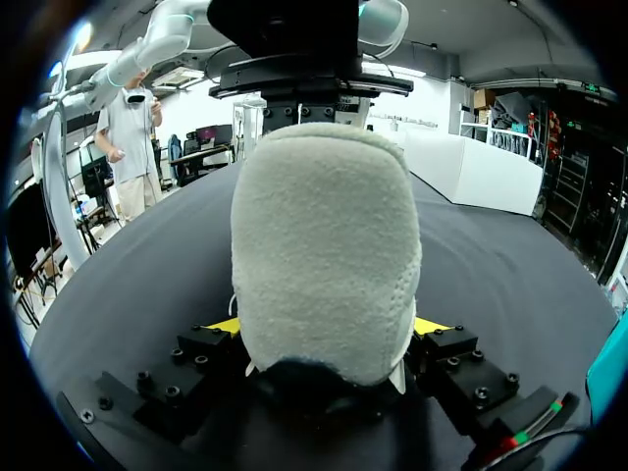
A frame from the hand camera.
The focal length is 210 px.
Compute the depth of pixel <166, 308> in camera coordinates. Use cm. 13.1
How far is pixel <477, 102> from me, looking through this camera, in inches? 113.0
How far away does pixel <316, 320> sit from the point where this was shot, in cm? 5.8
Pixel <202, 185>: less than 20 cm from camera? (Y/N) N
